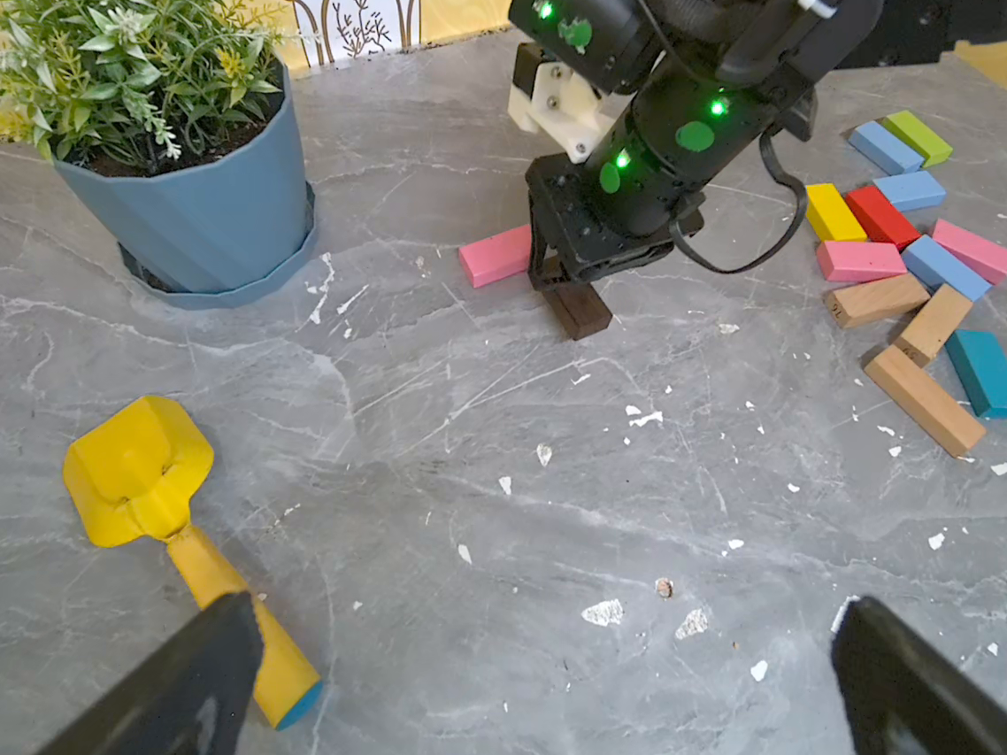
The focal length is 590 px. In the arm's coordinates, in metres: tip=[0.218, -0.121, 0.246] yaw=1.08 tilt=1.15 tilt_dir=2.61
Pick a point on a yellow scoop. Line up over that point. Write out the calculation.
Yellow scoop: pixel (138, 466)
Where the gripper would land: (492, 742)
Gap right in the picture ≈ -0.196 m
Gap up in the picture ≈ 0.112 m
Picture right, in the arm's axes = (cos(yaw), sin(yaw)) = (cos(1.08), sin(1.08)) = (0.471, 0.882)
Picture up, in the arm's axes = (-sin(yaw), cos(yaw)) = (-0.882, 0.471)
Move = gap right * picture right + gap up * picture up = -0.196 * (0.471, 0.882) + 0.112 * (-0.882, 0.471) = (-0.191, -0.120) m
Target = tip + move = (0.218, -0.121) + (-0.191, -0.120) = (0.027, -0.241) m
Distance to move = sqrt((-0.191)^2 + (-0.120)^2) = 0.226 m
Lined up already (within 0.02 m)? 0.226 >= 0.02, so no
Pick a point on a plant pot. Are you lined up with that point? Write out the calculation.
Plant pot: pixel (215, 226)
Where the gripper would land: (492, 742)
Gap right in the picture ≈ -0.173 m
Gap up in the picture ≈ 0.224 m
Picture right, in the arm's axes = (cos(yaw), sin(yaw)) = (cos(1.08), sin(1.08)) = (0.471, 0.882)
Picture up, in the arm's axes = (-sin(yaw), cos(yaw)) = (-0.882, 0.471)
Move = gap right * picture right + gap up * picture up = -0.173 * (0.471, 0.882) + 0.224 * (-0.882, 0.471) = (-0.279, -0.047) m
Target = tip + move = (0.218, -0.121) + (-0.279, -0.047) = (-0.061, -0.168) m
Distance to move = sqrt((-0.279)^2 + (-0.047)^2) = 0.283 m
Lined up (within 0.02 m)? 0.283 >= 0.02, so no
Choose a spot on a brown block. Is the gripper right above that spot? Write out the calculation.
Brown block: pixel (899, 377)
Where the gripper would land: (492, 742)
Gap right in the picture ≈ 0.268 m
Gap up in the picture ≈ 0.190 m
Picture right, in the arm's axes = (cos(yaw), sin(yaw)) = (cos(1.08), sin(1.08)) = (0.471, 0.882)
Picture up, in the arm's axes = (-sin(yaw), cos(yaw)) = (-0.882, 0.471)
Move = gap right * picture right + gap up * picture up = 0.268 * (0.471, 0.882) + 0.190 * (-0.882, 0.471) = (-0.041, 0.326) m
Target = tip + move = (0.218, -0.121) + (-0.041, 0.326) = (0.177, 0.205) m
Distance to move = sqrt((-0.041)^2 + 0.326^2) = 0.329 m
Lined up (within 0.02 m)? 0.329 >= 0.02, so no
